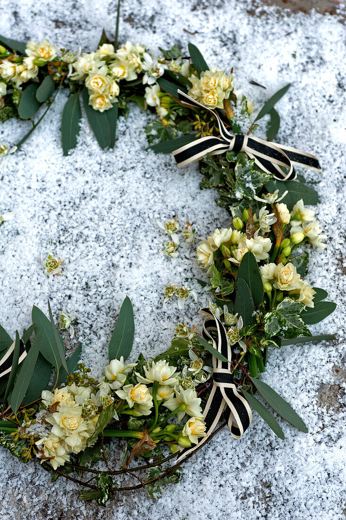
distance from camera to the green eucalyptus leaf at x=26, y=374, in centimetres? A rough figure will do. 58 centimetres
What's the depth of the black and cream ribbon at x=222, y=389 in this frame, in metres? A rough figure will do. 0.59 metres
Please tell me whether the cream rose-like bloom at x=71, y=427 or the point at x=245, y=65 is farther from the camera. the point at x=245, y=65
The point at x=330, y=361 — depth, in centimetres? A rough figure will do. 64 centimetres
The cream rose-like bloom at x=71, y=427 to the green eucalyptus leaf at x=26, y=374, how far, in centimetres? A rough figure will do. 8 centimetres
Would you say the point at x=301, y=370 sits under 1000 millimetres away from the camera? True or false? true
